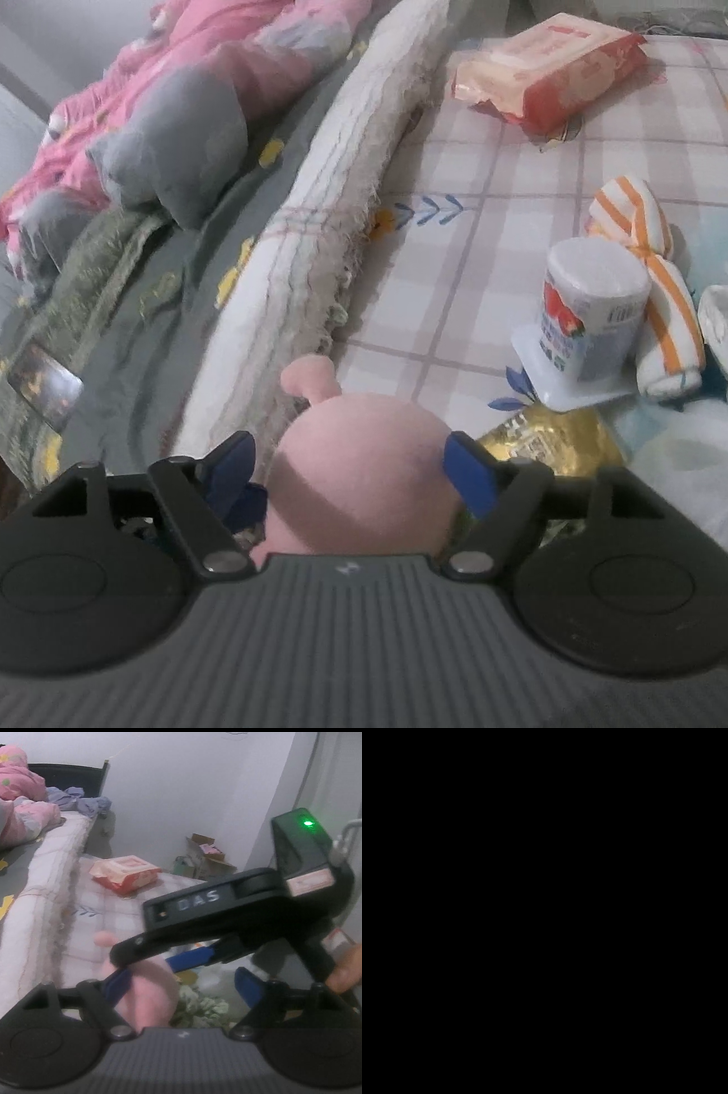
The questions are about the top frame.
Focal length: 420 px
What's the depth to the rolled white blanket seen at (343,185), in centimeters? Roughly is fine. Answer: around 32 centimeters
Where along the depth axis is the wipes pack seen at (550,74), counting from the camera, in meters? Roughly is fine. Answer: around 0.27 meters
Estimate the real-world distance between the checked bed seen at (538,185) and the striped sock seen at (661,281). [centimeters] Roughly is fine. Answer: around 16 centimeters
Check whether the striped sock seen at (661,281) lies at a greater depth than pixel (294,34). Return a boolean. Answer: false
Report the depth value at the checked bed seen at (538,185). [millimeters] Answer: around 291 millimeters
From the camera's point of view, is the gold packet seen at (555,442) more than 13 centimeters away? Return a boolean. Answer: true
